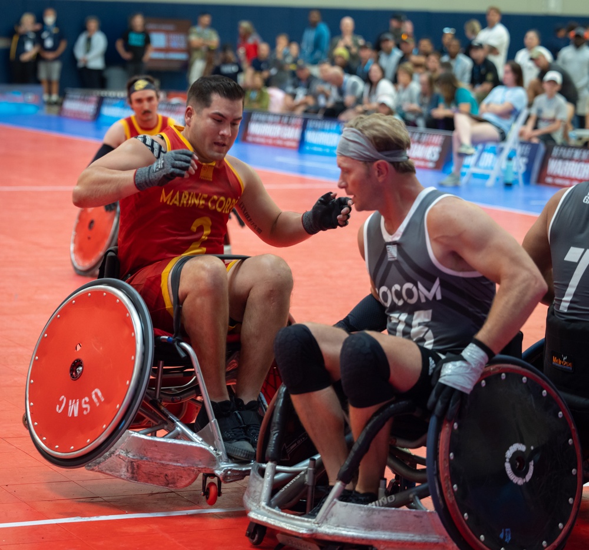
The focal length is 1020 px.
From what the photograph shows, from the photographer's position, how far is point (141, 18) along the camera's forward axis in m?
27.6

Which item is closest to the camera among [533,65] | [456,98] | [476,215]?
[476,215]

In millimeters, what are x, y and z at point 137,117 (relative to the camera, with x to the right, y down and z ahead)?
(-1205, -1208, 7848)

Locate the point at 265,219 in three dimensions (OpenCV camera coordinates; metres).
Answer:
(-0.13, -0.26, 4.79)

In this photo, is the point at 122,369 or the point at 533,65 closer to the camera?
the point at 122,369

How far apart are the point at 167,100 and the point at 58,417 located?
65.0 ft

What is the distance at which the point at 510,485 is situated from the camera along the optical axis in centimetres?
337

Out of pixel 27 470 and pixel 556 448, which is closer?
pixel 556 448

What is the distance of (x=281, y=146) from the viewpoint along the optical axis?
20125 millimetres

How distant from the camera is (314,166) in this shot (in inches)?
677

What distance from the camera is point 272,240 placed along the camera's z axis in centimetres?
484

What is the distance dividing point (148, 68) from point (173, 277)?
87.7 ft

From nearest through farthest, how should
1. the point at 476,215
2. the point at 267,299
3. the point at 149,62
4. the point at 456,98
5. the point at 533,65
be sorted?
the point at 476,215 < the point at 267,299 < the point at 456,98 < the point at 533,65 < the point at 149,62

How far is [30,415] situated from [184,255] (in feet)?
3.02

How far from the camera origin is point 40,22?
2825cm

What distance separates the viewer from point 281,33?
102 ft

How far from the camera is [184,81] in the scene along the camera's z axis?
3077cm

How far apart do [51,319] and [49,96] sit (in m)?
24.5

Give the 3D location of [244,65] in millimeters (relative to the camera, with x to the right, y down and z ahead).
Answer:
(-1245, -5245, 25562)

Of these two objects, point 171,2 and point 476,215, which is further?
point 171,2

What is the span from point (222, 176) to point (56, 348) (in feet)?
3.46

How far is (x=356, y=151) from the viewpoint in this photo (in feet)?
11.6

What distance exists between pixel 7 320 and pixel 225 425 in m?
3.31
